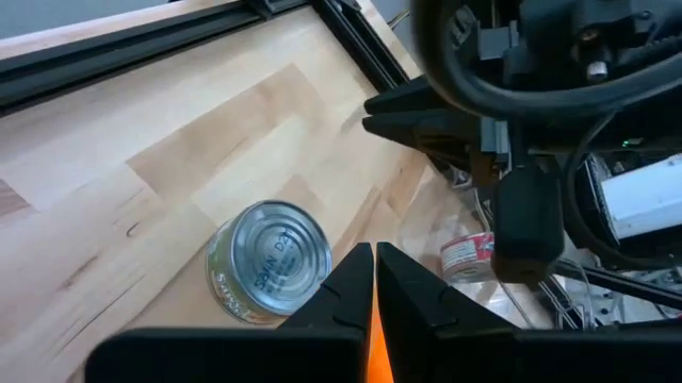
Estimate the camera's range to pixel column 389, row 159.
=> Pixel column 389, row 159 sits 443 mm from the camera.
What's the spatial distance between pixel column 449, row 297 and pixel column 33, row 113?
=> The vector from pixel column 449, row 297 to pixel column 33, row 113 has a length of 249 mm.
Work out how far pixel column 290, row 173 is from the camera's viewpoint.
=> Pixel column 290, row 173 is at a depth of 318 mm.
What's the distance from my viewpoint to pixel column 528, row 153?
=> In this image, the depth of pixel column 528, row 153 is roughly 175 mm.
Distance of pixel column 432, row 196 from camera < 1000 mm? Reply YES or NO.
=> YES
